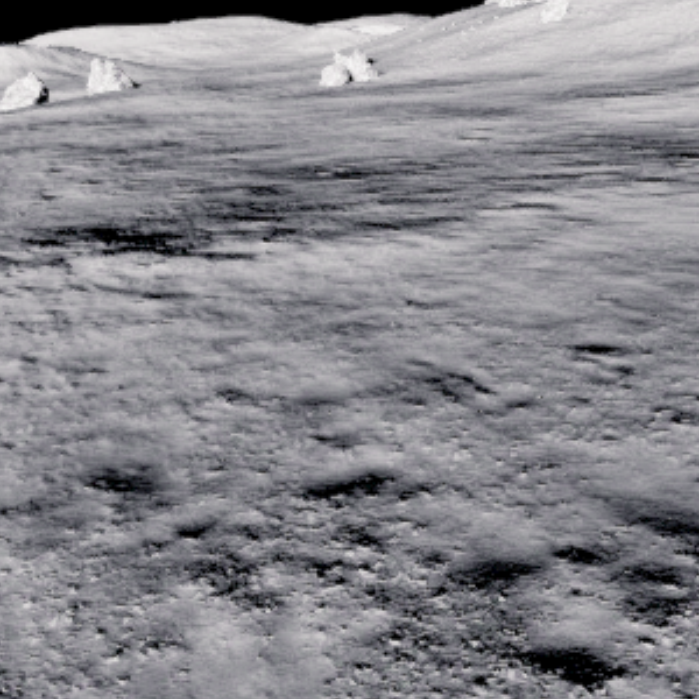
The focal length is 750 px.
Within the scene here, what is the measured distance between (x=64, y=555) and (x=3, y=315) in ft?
29.0

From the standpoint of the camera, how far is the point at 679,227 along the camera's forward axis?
16279mm

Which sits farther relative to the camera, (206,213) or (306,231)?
(206,213)

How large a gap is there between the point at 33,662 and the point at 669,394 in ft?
23.7

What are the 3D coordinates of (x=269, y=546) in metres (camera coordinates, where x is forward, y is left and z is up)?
(7.72, 0.70, -1.79)

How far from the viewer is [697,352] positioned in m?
10.3

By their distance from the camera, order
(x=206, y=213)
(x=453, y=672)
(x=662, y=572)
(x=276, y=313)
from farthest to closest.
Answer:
(x=206, y=213), (x=276, y=313), (x=662, y=572), (x=453, y=672)

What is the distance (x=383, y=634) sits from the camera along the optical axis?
647 cm

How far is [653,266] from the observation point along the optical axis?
13.9 m

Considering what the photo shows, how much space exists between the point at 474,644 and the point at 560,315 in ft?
23.1

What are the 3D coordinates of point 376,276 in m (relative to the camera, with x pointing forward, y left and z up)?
(15.31, -0.61, 1.58)

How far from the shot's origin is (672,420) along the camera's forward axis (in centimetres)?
875

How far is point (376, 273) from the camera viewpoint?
15463 mm

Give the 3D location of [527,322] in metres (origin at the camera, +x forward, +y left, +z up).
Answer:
(12.06, -2.96, 0.49)

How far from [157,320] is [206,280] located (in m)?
2.30

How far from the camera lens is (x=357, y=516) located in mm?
7947

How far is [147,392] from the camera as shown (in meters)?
11.3

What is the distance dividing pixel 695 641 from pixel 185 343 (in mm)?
9190

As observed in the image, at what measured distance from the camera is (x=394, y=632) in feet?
21.2

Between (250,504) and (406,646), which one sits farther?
(250,504)

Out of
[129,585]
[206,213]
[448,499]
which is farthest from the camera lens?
[206,213]

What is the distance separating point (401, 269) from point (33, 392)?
7155mm
